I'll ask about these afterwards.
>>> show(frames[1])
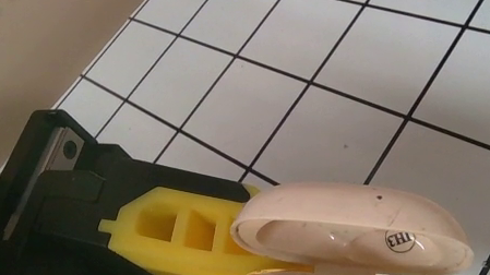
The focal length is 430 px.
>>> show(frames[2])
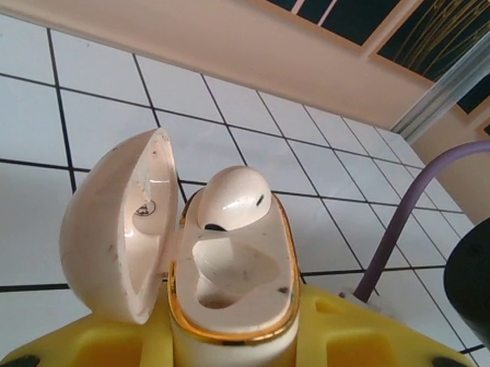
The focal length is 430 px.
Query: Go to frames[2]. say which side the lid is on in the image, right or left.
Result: left
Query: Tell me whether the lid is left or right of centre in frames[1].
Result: right
